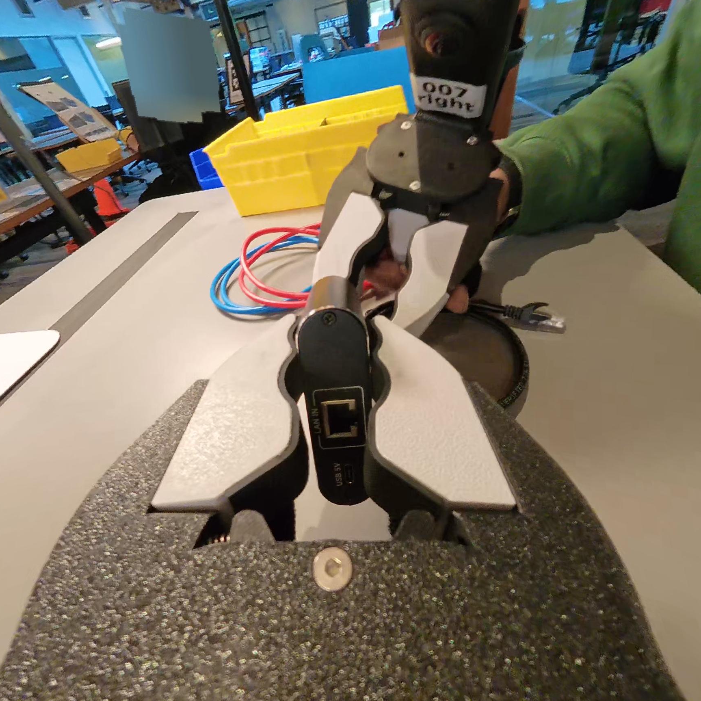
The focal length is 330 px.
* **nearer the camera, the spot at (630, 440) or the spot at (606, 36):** the spot at (630, 440)
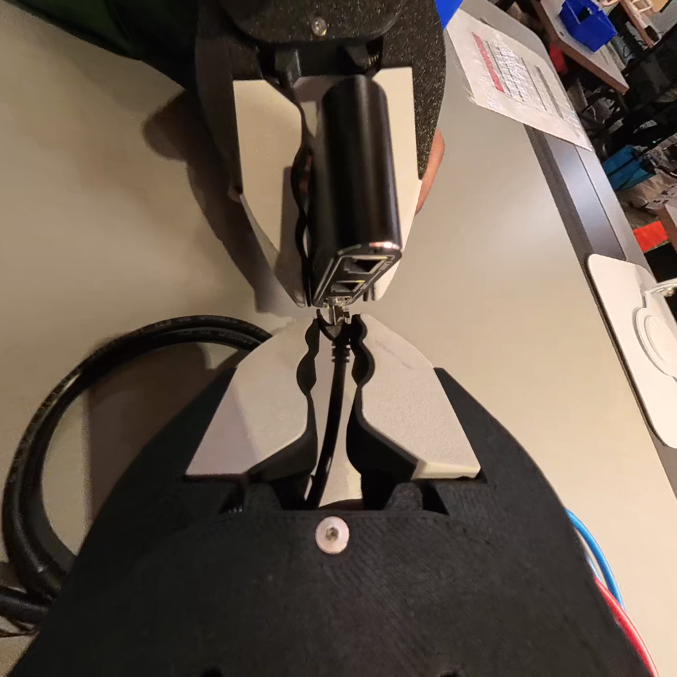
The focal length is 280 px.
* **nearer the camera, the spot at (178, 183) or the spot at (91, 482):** the spot at (91, 482)
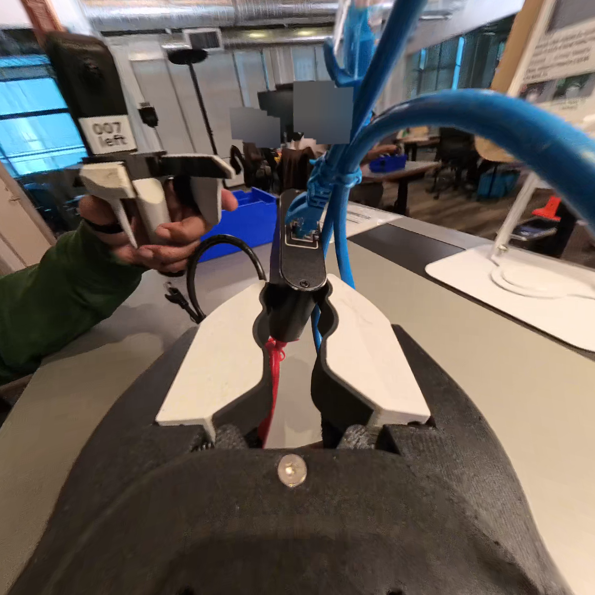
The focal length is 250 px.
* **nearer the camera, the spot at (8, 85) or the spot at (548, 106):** the spot at (548, 106)
